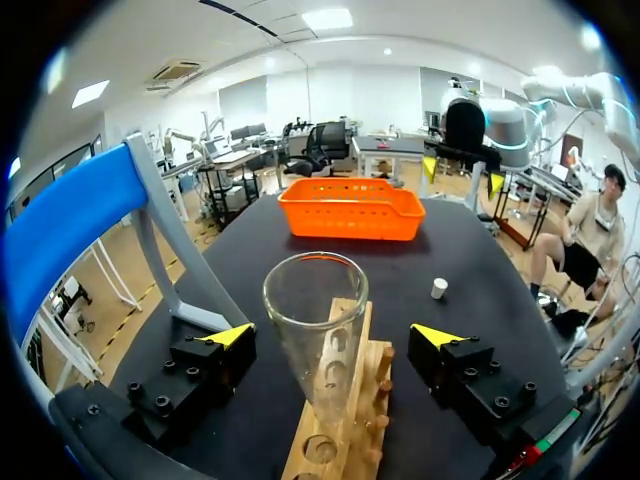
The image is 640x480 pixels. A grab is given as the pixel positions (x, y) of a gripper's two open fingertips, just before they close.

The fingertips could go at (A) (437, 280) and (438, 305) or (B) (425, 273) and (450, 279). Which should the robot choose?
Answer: A

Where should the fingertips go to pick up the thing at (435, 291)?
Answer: [[425, 288], [449, 297]]

